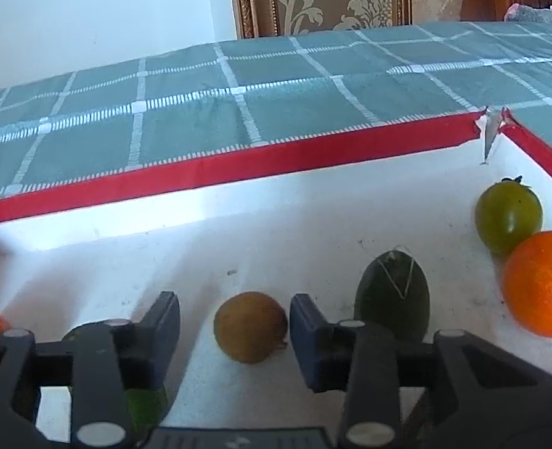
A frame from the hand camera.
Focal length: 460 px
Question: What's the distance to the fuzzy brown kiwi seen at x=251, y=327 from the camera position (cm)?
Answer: 16

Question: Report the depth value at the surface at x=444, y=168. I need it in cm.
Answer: 26

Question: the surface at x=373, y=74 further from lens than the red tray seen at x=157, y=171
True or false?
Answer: True.

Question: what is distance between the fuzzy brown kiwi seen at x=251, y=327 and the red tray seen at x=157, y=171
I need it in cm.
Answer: 11

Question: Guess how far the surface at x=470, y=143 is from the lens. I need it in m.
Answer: 0.26

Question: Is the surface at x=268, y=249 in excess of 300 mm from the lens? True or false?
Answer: False.

